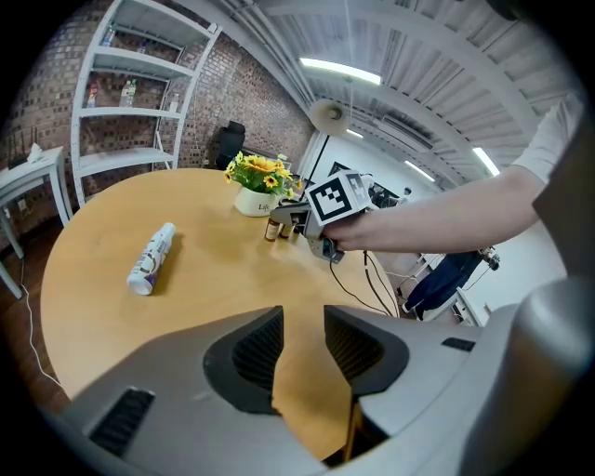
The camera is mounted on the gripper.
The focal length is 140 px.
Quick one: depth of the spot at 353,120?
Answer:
About 364.4 centimeters.
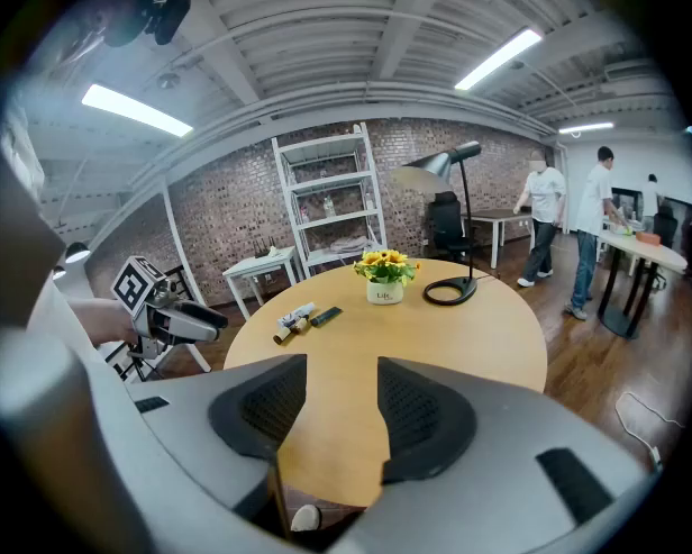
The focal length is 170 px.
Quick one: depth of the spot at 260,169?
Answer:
About 203.6 centimeters.
